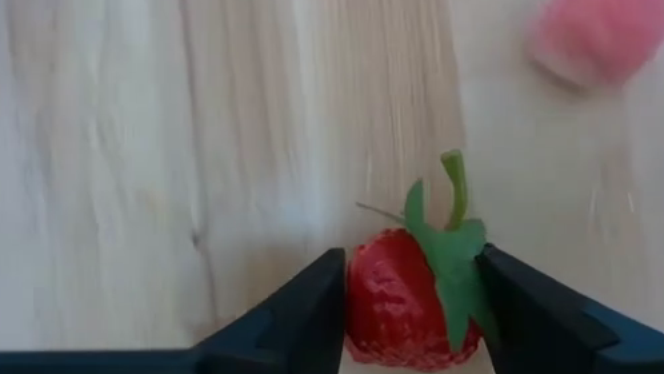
A straight line from the red strawberry seen at (403,305) to the point at (303,60) would be 73 mm long.
Looking through the camera, the point at (292,186) is about 123 mm away.
Of the red strawberry seen at (403,305) and the point at (515,51), the more distant from the viewpoint is the point at (515,51).
Measured from the camera, the point at (443,191) is 117 mm away.
The camera sees the point at (299,179) at a depth of 123 mm.
In this image, the depth of the point at (312,258) is roughly 121 mm.
Seen from the camera, the point at (303,60) lies at a depth of 124 mm.
